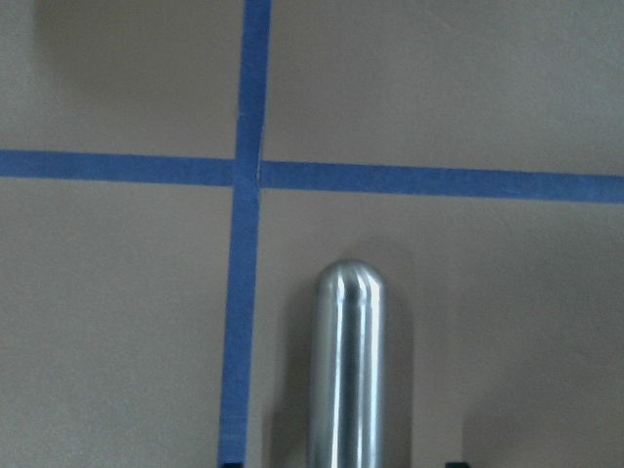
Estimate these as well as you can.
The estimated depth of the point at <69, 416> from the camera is 16.1 cm.
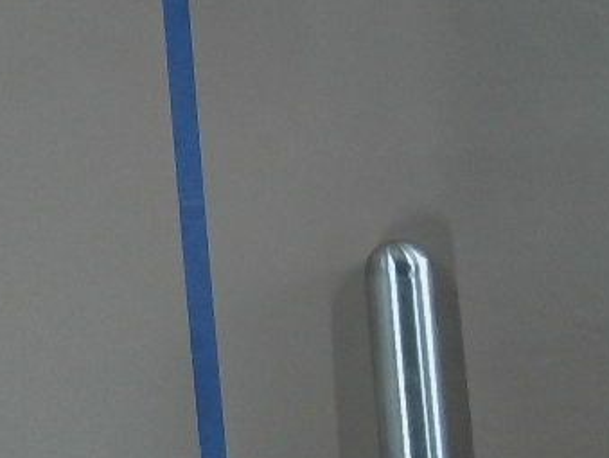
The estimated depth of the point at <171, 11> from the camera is 31.1 cm.
